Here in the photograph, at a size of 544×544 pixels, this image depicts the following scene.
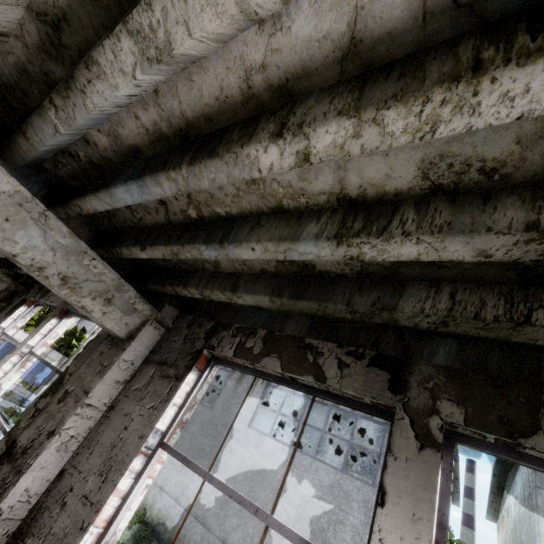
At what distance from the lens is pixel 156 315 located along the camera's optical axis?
3.02 m

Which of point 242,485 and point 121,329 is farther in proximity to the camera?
point 242,485

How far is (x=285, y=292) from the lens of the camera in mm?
1971

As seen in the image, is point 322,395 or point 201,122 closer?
point 201,122

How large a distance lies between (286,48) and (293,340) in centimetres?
191

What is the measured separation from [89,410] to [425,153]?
3215 millimetres

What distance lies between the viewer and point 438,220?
3.59 feet

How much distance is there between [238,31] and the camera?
995mm

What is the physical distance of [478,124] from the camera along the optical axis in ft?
2.55

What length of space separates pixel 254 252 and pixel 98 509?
7.10 feet

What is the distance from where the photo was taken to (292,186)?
4.67 ft

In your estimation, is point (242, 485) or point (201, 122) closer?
point (201, 122)

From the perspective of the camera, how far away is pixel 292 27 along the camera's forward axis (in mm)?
936

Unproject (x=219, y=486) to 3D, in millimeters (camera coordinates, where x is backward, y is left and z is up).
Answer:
(-1879, 352, -1444)

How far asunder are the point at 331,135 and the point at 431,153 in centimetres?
39

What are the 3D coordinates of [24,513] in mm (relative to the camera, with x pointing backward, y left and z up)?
(-2216, 1962, -1908)

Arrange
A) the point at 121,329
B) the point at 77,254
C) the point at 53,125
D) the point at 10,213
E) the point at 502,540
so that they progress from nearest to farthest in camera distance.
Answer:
the point at 53,125 < the point at 10,213 < the point at 77,254 < the point at 121,329 < the point at 502,540

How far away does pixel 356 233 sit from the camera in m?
1.27

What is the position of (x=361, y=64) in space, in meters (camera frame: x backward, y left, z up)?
(-0.93, -0.30, 0.69)

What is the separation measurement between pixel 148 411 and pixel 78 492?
2.30ft

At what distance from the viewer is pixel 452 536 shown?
3271 cm

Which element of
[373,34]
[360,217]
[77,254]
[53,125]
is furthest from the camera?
[77,254]

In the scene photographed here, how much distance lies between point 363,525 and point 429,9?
1202 cm
